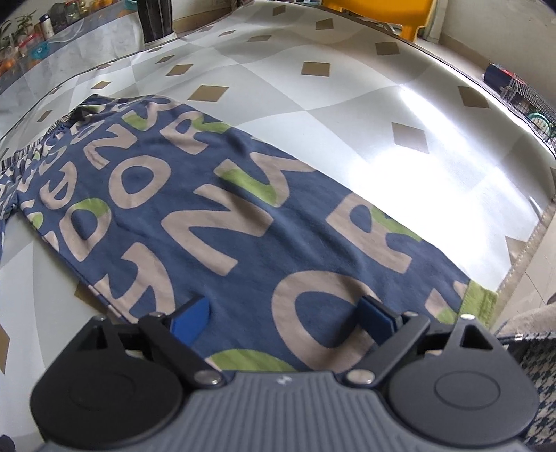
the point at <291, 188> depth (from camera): 20.2 cm
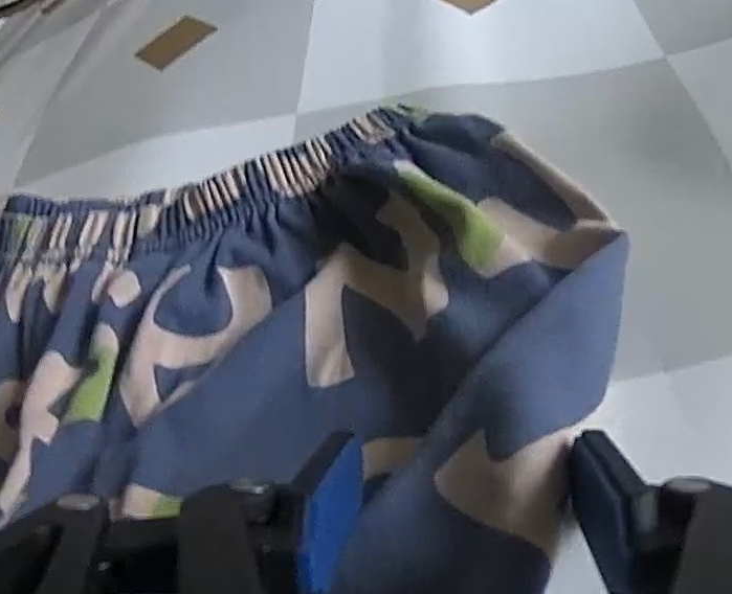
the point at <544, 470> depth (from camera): 13.9 cm
